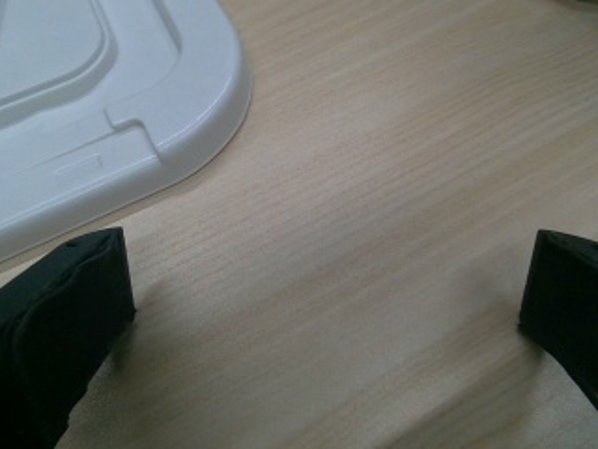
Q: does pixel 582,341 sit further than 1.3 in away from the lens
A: yes
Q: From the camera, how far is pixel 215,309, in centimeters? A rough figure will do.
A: 11 cm
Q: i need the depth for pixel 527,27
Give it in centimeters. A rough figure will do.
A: 15 cm
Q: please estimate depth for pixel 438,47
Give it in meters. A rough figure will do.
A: 0.15 m
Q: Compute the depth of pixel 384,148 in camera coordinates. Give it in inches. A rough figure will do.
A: 5 in
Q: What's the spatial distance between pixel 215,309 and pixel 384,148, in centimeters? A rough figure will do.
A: 7 cm
